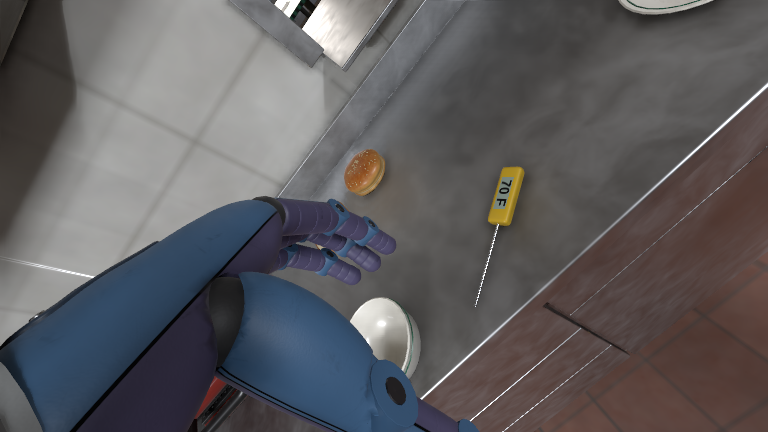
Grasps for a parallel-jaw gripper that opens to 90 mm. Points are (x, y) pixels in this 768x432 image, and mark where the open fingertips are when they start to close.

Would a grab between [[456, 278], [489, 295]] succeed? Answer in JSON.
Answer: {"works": false, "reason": "off_balance"}

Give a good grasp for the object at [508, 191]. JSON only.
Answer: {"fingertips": [[486, 212], [522, 221]]}

